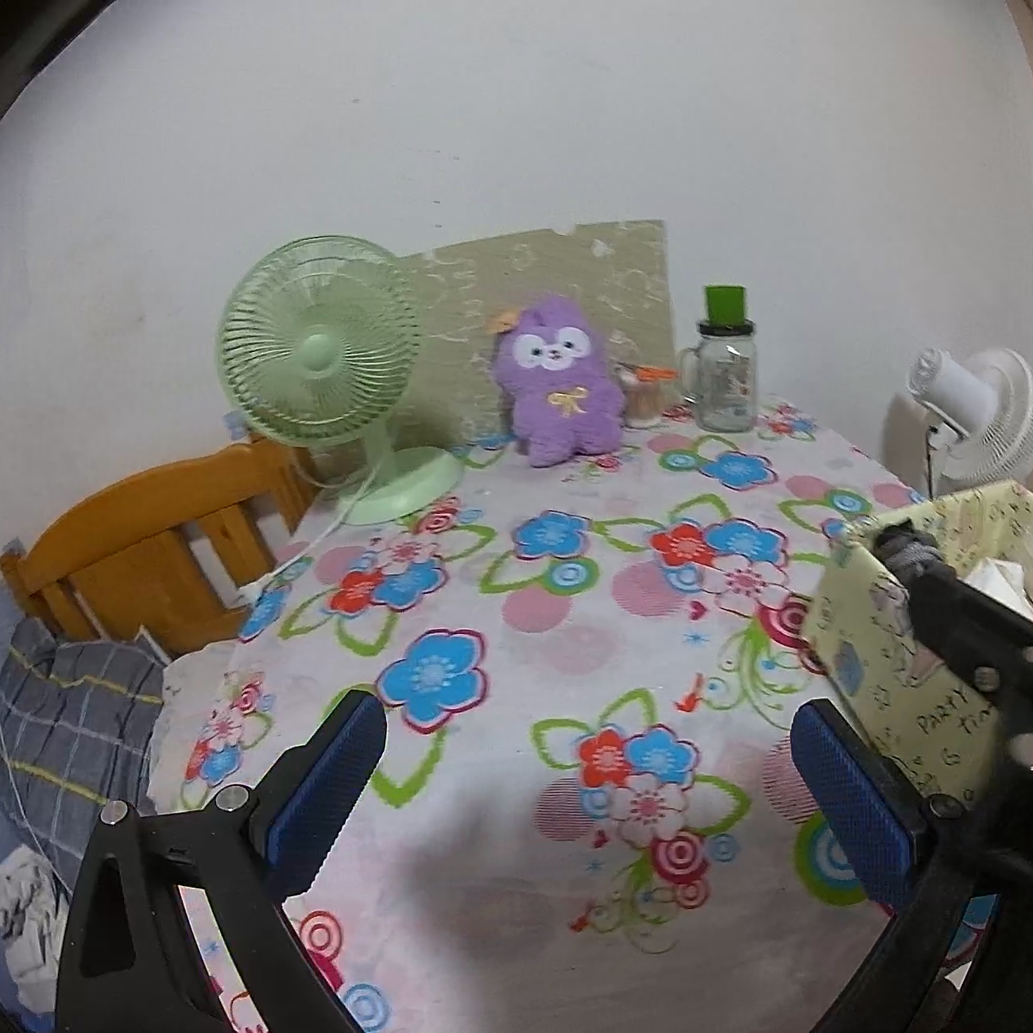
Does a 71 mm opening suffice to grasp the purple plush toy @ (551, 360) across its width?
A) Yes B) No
B) No
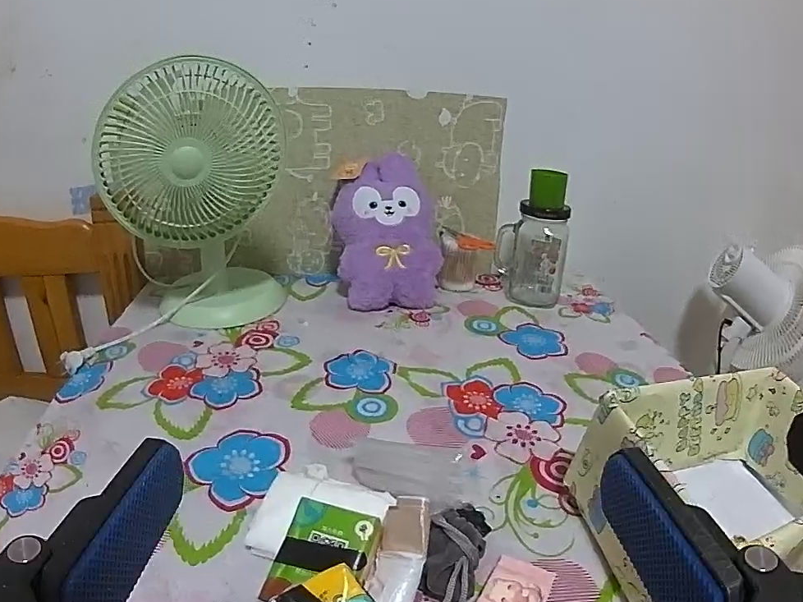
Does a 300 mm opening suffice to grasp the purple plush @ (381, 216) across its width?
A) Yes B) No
A) Yes
